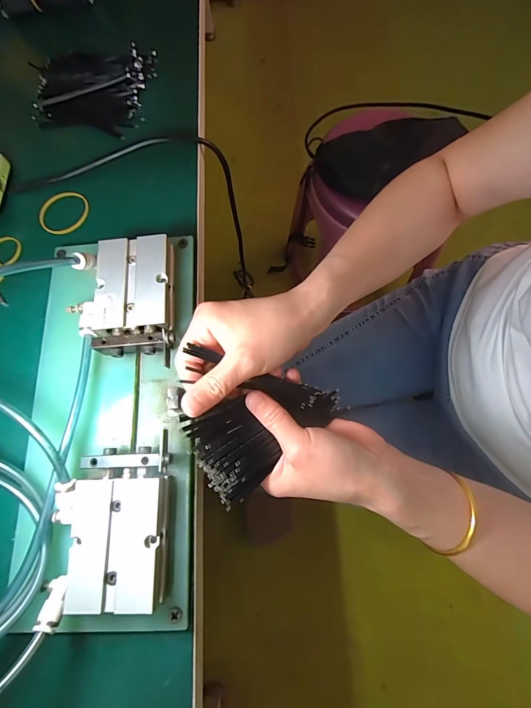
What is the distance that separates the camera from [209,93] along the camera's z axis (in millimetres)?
1523

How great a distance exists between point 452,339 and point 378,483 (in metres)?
0.274

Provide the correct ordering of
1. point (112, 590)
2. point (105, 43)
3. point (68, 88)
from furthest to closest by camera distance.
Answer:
point (105, 43) > point (68, 88) > point (112, 590)

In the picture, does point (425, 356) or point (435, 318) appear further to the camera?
point (425, 356)

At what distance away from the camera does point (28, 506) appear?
22.2cm

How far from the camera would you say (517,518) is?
25.3cm

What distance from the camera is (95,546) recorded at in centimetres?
20.6

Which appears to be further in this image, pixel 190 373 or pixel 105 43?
pixel 105 43

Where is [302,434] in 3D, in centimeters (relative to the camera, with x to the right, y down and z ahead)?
(2.5, 5.3, 22.0)

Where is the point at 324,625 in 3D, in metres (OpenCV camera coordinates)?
(0.156, 0.719, 0.883)

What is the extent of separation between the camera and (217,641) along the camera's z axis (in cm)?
81.9

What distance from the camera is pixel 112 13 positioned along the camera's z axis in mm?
397

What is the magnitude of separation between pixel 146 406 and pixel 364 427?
0.526 ft

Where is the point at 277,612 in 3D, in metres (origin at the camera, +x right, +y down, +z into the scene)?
(0.034, 0.686, 0.889)

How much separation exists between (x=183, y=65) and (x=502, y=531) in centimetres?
52.2

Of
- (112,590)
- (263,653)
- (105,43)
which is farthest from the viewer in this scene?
(263,653)

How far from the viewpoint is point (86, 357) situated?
9.68 inches

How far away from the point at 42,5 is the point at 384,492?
1.975 feet

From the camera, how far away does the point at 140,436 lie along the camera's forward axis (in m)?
0.241

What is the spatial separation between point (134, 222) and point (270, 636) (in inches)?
40.36

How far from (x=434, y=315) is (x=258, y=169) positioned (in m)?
1.099

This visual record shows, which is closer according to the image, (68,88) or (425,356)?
(68,88)

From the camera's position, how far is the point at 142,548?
0.661 feet
